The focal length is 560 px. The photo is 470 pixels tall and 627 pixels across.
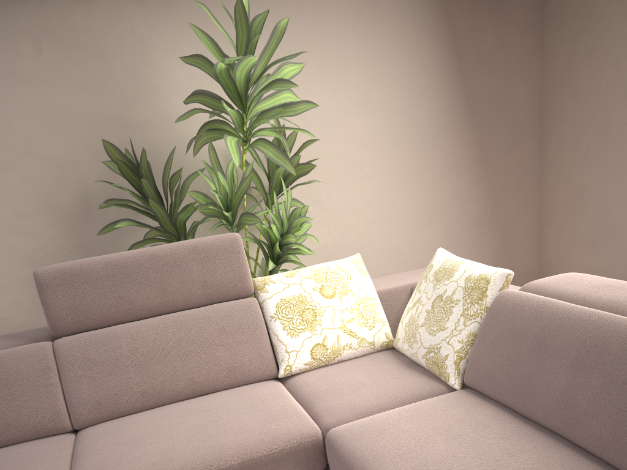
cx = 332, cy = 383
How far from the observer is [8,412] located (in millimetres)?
1950

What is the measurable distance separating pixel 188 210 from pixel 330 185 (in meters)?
1.04

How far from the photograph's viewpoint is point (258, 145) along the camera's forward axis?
2.36 meters

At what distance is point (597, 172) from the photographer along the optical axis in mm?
3211

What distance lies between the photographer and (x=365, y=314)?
2.29 metres

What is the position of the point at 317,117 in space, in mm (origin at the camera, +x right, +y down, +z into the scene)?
(-82, -1461, 3053)

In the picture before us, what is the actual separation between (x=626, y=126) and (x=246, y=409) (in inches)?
101

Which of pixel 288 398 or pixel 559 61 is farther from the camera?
pixel 559 61

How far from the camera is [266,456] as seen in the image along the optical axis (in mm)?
1738

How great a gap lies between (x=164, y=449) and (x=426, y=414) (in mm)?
834

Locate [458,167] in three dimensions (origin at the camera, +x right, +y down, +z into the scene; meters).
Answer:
(0.78, -1.33, 3.43)

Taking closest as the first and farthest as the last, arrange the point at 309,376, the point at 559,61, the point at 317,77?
the point at 309,376, the point at 317,77, the point at 559,61

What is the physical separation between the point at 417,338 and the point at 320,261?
141cm

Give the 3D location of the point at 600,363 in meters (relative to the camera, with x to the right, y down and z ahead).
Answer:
(0.68, -0.05, 1.40)

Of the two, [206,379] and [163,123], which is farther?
[163,123]

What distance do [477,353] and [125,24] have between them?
2.30m

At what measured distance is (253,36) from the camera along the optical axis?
2.16 metres

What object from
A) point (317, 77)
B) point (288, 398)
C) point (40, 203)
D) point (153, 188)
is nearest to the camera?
point (288, 398)

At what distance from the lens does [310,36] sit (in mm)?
2913

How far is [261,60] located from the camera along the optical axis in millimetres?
2324

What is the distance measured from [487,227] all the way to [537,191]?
430 millimetres

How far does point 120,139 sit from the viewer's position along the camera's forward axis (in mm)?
2763
